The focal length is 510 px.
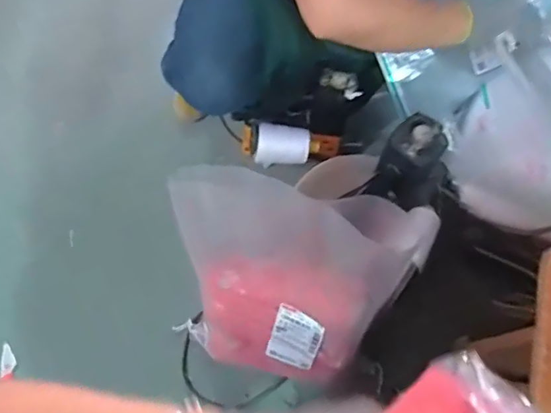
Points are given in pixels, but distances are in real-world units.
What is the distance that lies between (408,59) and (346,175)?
249mm

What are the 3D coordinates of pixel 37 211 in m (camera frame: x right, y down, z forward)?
(-0.582, 0.012, 1.235)

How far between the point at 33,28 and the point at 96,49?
20.3 centimetres

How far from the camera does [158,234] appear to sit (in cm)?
137.5

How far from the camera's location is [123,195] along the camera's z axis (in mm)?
1304

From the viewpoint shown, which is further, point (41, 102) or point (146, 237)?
point (146, 237)

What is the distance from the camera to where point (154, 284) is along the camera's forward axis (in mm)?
1398

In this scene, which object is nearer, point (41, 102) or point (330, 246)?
point (330, 246)

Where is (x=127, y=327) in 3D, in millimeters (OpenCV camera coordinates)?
(-405, 332, 1388)

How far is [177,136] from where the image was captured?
1257 millimetres

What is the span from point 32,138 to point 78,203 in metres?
0.191

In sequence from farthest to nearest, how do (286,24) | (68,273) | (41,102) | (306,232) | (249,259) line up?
(68,273) → (41,102) → (286,24) → (249,259) → (306,232)

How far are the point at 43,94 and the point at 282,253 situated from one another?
2.648ft

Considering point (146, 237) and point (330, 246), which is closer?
point (330, 246)

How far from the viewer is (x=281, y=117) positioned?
0.962 meters

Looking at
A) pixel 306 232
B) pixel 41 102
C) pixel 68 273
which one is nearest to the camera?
pixel 306 232

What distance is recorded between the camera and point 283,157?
3.000 feet

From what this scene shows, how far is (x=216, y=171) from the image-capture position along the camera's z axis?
1.991 ft

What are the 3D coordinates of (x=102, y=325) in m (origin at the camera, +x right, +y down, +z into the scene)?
(-0.467, 0.321, 1.367)

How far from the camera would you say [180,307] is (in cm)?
141.6

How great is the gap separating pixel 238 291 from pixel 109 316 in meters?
0.734

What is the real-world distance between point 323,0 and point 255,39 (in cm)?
18.7

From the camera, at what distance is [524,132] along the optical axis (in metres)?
0.742
